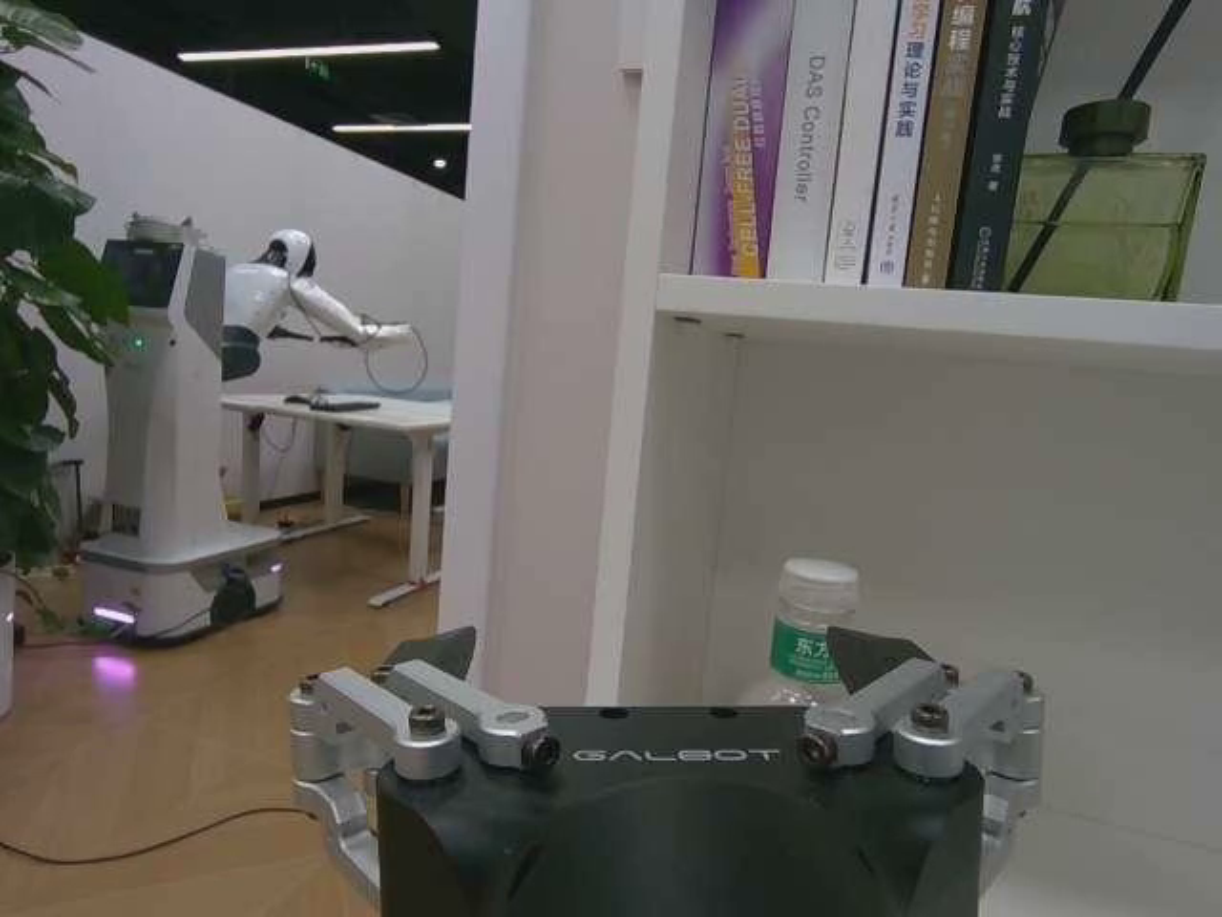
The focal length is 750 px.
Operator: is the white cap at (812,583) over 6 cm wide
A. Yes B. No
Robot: B. No
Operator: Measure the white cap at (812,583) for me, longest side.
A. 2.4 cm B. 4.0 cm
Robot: B. 4.0 cm
